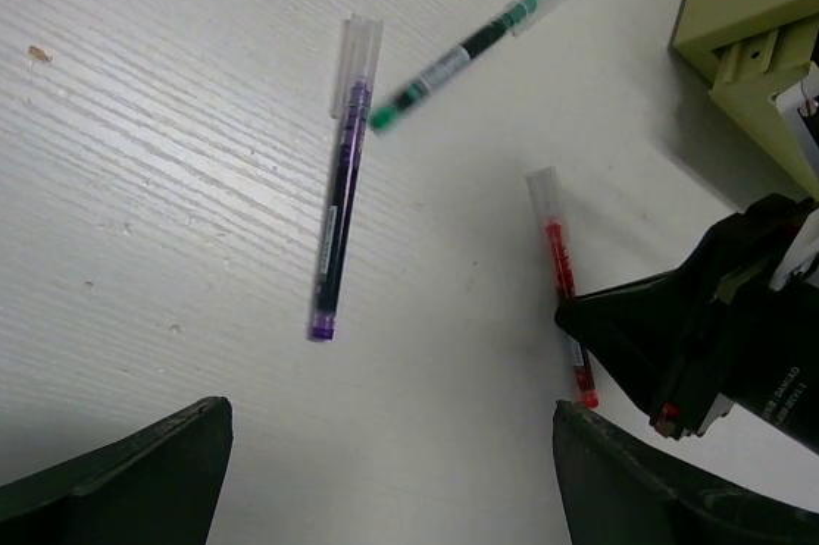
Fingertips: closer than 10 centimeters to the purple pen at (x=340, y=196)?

no

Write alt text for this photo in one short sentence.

Three capped pens lie on a pale surface, with black gripper parts in view.

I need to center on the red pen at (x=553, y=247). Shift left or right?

right

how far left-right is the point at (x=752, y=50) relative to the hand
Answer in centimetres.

19.7 to the right

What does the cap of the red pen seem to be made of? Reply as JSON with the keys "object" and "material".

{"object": "red pen cap", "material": "clear plastic"}

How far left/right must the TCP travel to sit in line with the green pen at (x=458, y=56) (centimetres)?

2.7 to the right

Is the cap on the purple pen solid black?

No, its cap is clear.

